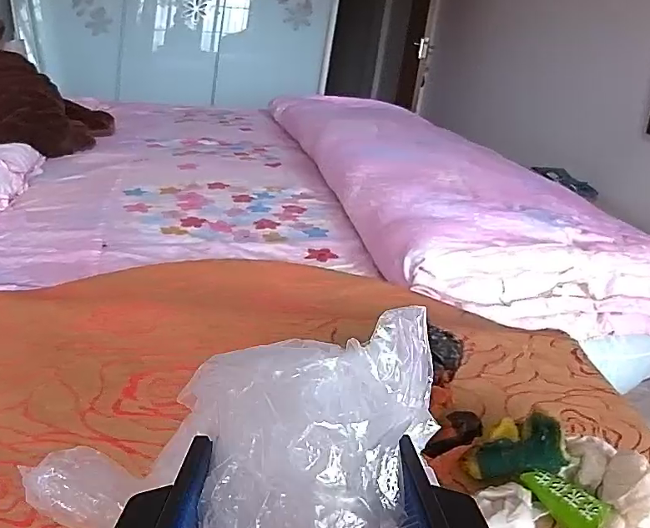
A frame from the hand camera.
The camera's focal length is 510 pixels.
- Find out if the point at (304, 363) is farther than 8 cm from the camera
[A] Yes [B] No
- A
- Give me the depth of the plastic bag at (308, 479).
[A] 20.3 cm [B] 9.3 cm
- B
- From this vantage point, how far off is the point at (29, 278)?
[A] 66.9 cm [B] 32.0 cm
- A
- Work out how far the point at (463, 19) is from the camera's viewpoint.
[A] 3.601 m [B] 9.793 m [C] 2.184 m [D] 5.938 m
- A
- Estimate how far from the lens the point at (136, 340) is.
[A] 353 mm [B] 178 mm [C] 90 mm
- A
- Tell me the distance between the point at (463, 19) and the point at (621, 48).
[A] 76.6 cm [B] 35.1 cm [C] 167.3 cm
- C
